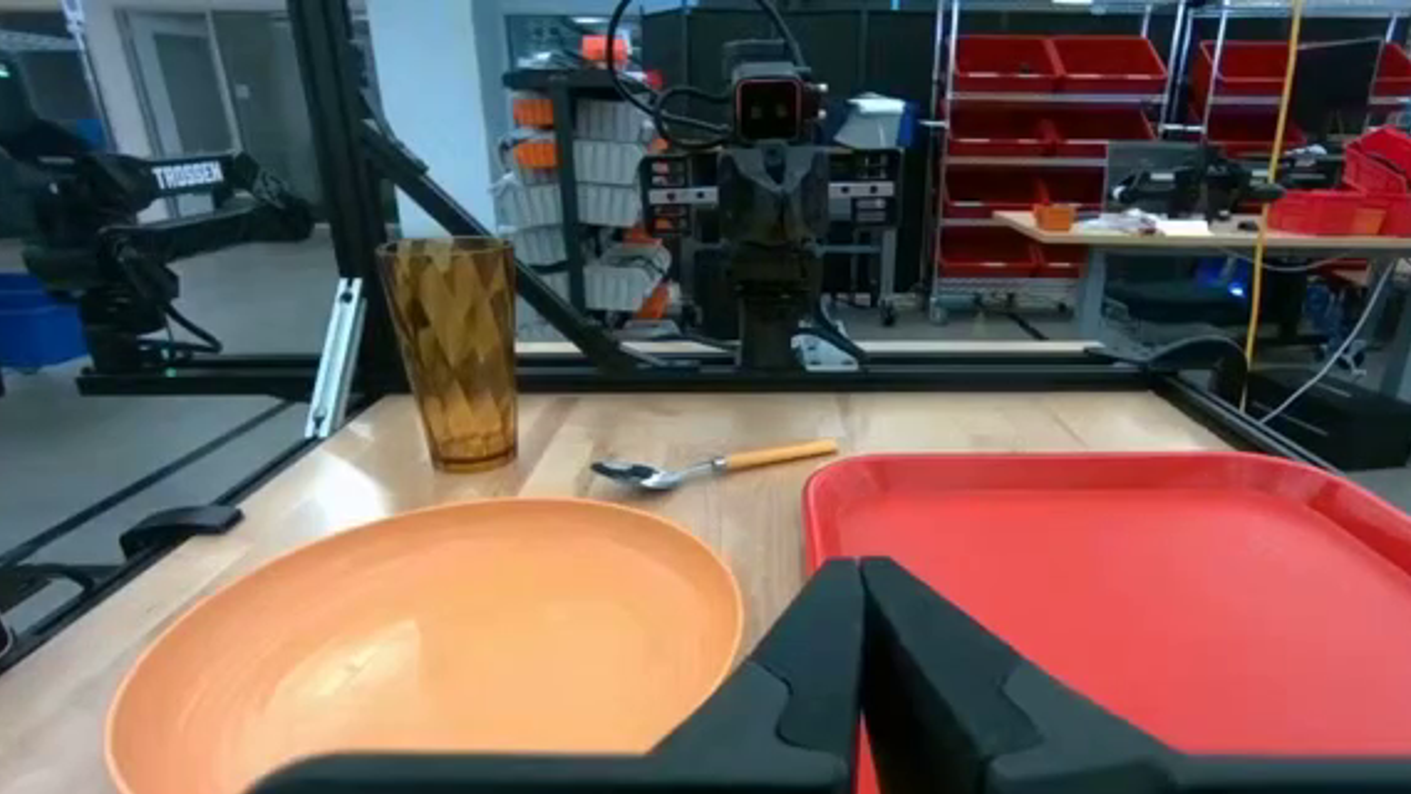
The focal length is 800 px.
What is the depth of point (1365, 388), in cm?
274.4
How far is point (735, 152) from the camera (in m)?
0.536
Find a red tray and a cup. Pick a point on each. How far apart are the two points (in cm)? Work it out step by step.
Red tray: pixel (1258, 611), depth ≈ 40.5 cm
Cup: pixel (442, 274), depth ≈ 51.8 cm
Gap across the image ≈ 50.2 cm
Depth gap = 51.8 − 40.5 = 11.3 cm
Straight-line distance = √(gap across the image² + depth gap²) = √(50.2² + 11.3²) = 51.5 cm
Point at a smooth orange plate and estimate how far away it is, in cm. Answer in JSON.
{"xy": [509, 624], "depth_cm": 39.6}
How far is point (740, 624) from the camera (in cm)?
34.6
